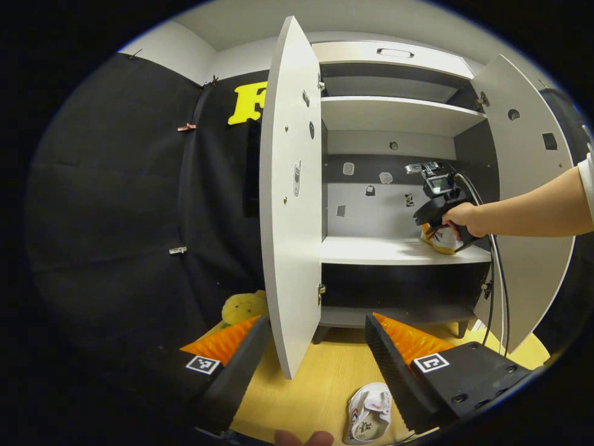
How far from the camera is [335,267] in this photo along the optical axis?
0.70m

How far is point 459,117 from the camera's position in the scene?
13.32 inches

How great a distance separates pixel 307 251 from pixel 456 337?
1.942 feet

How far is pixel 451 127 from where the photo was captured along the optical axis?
0.42 m

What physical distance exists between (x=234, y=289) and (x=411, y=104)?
114.7cm

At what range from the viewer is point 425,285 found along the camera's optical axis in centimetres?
55.6

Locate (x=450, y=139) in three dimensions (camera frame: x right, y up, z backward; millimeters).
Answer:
(568, 367, -515)

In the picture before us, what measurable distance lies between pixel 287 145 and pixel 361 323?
47.3 centimetres

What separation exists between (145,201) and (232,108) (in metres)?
0.69

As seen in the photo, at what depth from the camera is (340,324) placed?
42.9cm

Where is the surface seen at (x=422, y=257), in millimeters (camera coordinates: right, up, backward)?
(289, -93, -387)

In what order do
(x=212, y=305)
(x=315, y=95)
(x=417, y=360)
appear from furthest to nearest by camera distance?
1. (x=212, y=305)
2. (x=315, y=95)
3. (x=417, y=360)

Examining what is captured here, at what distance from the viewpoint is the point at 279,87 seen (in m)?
0.18

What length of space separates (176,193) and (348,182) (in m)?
0.81

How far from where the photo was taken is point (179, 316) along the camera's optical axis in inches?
30.49

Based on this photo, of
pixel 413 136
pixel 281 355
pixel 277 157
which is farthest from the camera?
pixel 413 136

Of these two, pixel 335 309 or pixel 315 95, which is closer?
pixel 315 95

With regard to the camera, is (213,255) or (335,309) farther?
(213,255)

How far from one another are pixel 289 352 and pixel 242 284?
76.9 centimetres

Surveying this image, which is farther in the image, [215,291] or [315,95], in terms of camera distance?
[215,291]

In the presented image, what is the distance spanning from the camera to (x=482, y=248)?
0.38 meters

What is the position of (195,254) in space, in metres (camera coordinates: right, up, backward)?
(-0.522, -0.178, -0.911)

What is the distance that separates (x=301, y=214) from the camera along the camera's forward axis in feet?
0.97
